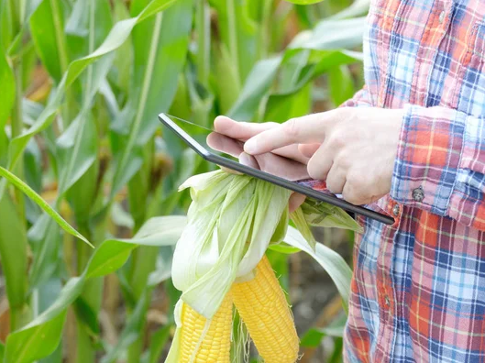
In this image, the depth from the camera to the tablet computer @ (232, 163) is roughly 111.0cm.
